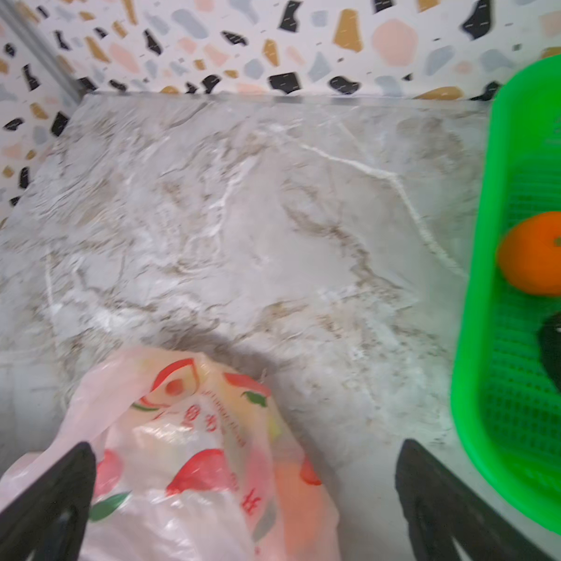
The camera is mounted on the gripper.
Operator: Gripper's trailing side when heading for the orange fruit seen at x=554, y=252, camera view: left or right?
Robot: Left
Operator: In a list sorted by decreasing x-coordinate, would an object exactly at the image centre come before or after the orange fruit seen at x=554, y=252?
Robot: After
